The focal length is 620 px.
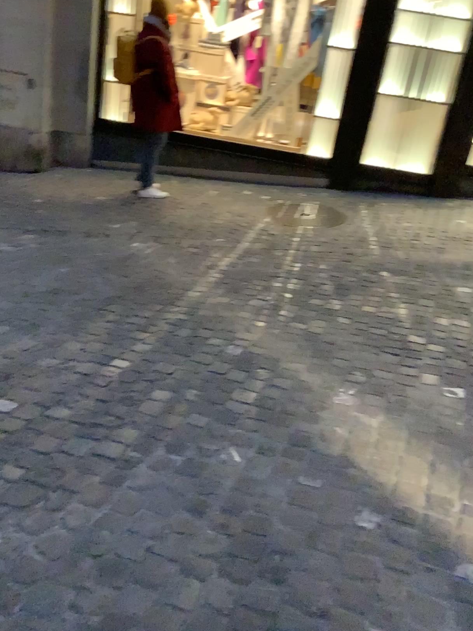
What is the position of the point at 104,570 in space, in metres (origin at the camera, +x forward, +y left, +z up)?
(1.69, 0.36, -0.69)

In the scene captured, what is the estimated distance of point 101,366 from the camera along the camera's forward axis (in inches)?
110

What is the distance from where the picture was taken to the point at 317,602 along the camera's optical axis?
164 cm

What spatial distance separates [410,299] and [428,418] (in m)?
1.44

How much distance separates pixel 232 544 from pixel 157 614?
1.04 feet

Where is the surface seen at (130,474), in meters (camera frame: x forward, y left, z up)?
(2.08, 0.36, -0.53)

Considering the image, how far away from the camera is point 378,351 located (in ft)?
10.2

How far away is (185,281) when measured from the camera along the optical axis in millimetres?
3902

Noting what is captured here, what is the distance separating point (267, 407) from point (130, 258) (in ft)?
6.68

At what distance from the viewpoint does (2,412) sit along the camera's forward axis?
2.37 metres

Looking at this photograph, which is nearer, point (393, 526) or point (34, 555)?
point (34, 555)

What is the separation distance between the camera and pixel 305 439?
7.71 feet

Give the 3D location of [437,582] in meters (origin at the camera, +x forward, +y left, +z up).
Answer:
(1.74, -0.55, -0.73)

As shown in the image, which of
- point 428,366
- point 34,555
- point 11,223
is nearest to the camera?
point 34,555

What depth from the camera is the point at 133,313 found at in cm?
338

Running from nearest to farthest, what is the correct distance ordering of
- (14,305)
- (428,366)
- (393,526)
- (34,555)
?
(34,555), (393,526), (428,366), (14,305)

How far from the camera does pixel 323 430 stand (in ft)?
7.92

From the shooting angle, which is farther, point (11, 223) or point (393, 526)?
point (11, 223)

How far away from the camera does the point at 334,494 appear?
2.05 m

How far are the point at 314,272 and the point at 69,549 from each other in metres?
2.84

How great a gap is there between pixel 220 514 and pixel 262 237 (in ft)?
10.8

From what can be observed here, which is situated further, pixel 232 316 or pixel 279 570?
pixel 232 316

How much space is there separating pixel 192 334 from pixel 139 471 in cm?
117
